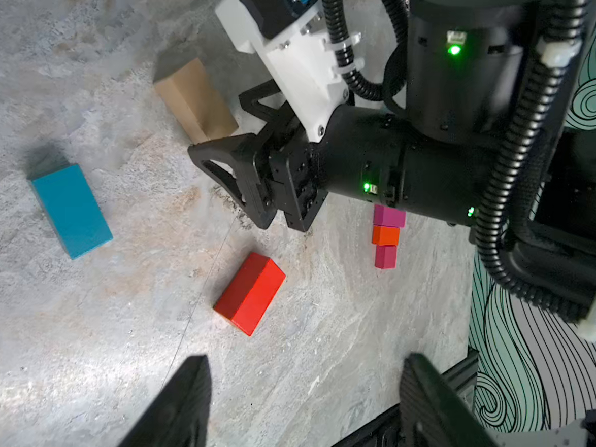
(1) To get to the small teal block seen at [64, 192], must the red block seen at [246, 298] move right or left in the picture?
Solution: left
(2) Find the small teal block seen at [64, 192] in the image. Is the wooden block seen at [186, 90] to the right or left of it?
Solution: right
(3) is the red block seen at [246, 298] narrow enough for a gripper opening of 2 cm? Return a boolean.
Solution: false
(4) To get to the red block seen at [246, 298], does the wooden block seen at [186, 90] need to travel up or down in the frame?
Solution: down
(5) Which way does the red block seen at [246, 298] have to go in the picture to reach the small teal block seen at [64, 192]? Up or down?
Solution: up
